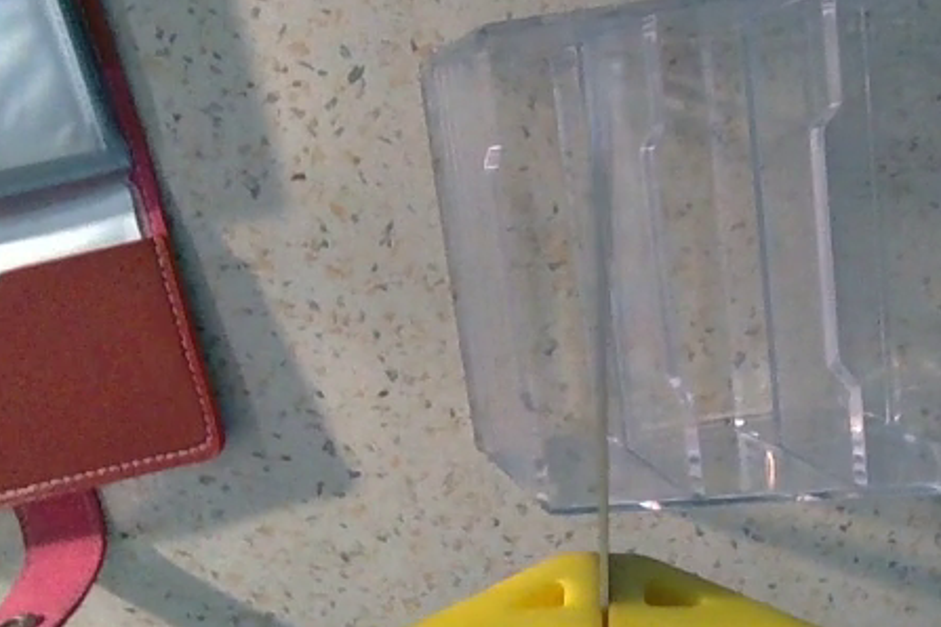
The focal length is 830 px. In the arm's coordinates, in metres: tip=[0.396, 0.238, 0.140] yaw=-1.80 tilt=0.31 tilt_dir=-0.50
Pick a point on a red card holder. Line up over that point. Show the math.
Red card holder: at (45, 388)
Where the gripper would land: (562, 345)
Offset right in the image ≈ -0.131 m
Offset up in the image ≈ -0.007 m
Image right, in the arm's axes = (cos(yaw), sin(yaw)) = (cos(-1.80), sin(-1.80)) = (-0.227, -0.974)
Image up, in the arm's axes = (-sin(yaw), cos(yaw)) = (0.974, -0.227)
Move = offset right × image right + offset up × image up = -0.131 × (-0.227, -0.974) + (-0.007) × (0.974, -0.227) = (0.023, 0.129) m
Target = tip + move = (0.396, 0.238) + (0.023, 0.129) = (0.419, 0.367) m
Distance to move = √(0.023² + 0.129²) = 0.131 m
Lined up already (within 0.02 m)? 0.131 ≥ 0.02, so no
